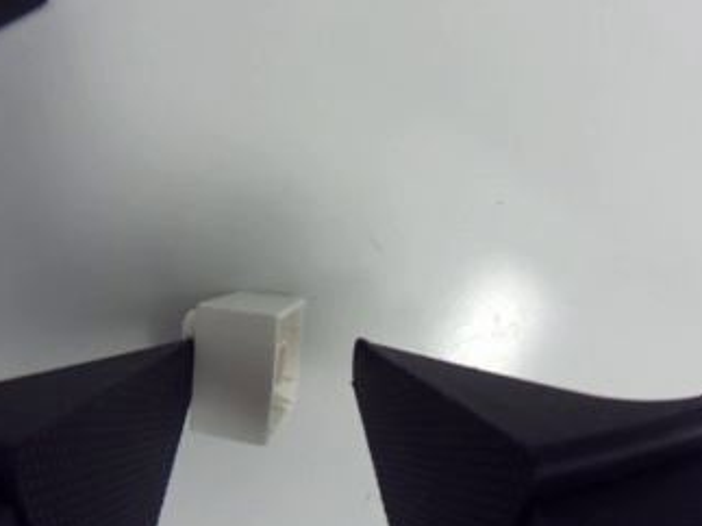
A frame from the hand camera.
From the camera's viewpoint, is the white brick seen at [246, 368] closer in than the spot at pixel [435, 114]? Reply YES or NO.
YES.
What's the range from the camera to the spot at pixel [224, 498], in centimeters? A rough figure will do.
14cm, roughly.
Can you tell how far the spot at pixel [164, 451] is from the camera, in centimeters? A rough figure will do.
The depth is 9cm.
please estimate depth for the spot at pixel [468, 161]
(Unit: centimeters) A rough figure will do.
Maybe 15cm.
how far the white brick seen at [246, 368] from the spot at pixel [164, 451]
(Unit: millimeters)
Best guess: 27mm.
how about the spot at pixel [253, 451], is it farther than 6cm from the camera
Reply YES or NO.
YES.
